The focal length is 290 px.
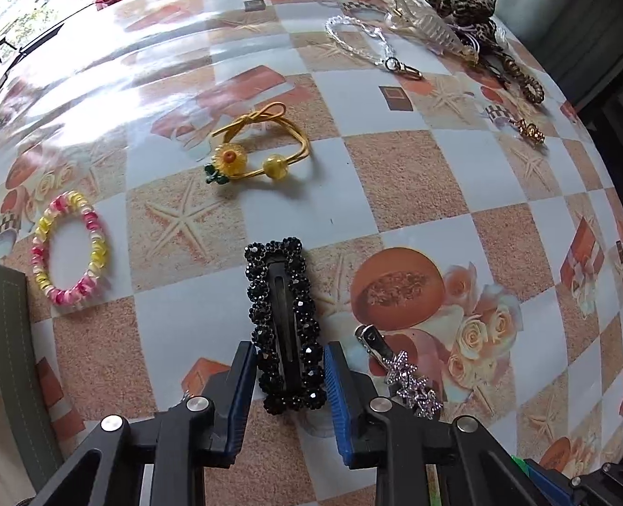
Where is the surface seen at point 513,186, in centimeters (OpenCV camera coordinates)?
(14.9, -5.2, 17.1)

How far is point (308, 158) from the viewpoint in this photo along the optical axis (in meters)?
0.157

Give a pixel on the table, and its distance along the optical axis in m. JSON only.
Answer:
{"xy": [403, 247], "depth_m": 0.147}

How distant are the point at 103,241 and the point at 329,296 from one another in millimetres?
129

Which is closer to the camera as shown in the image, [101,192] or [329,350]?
[329,350]

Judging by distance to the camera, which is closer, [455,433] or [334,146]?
[455,433]

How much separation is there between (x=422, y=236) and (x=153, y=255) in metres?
0.144

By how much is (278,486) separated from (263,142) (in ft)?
0.611

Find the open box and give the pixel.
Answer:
(14,331)

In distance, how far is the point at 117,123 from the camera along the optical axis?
0.510ft

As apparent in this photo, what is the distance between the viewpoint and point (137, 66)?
0.173 m

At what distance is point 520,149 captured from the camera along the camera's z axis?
0.185 metres

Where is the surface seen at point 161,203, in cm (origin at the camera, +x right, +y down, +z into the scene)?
(-8.2, -2.9, 14.2)

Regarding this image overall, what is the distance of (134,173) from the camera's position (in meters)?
0.146

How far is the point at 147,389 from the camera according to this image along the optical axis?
0.114 metres

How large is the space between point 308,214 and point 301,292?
4.2 cm

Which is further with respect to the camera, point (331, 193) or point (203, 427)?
point (331, 193)

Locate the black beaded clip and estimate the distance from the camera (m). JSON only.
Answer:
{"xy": [285, 326], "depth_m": 0.126}

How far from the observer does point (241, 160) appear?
14.4 cm

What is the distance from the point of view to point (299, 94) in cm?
17.1
